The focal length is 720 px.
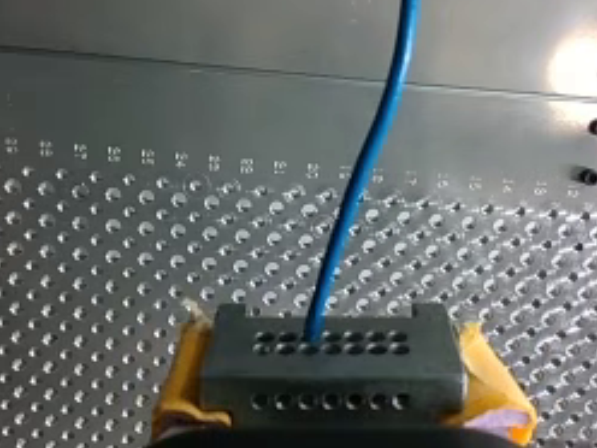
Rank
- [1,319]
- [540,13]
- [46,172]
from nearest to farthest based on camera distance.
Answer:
1. [540,13]
2. [46,172]
3. [1,319]

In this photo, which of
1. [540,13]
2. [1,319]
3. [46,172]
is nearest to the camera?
[540,13]

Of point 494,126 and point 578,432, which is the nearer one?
point 494,126

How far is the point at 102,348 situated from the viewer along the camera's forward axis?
0.48m

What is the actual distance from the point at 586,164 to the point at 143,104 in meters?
0.27

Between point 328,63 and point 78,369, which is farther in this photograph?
point 78,369

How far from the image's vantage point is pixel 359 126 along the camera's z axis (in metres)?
0.43

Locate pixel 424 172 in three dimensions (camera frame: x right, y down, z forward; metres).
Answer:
(0.077, -0.031, 0.439)

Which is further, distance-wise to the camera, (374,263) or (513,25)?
(374,263)

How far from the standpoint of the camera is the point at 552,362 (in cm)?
47.5

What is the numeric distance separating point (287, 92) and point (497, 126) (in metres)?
0.13

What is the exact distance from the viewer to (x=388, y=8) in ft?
1.36

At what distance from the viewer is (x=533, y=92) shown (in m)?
0.42

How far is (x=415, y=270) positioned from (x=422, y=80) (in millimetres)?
118

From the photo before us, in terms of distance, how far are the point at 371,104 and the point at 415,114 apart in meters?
0.03

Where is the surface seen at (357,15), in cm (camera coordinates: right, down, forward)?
(3.4, -11.8, 41.5)

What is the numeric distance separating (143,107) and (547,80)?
23.7 centimetres

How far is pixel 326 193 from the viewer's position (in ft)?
1.47

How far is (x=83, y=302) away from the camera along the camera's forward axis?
467 mm

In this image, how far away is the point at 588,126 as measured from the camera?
0.43m

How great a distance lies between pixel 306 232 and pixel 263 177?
0.144ft

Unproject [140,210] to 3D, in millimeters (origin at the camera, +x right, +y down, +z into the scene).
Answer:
(-97, -8, 450)

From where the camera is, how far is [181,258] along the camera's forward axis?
1.512 ft
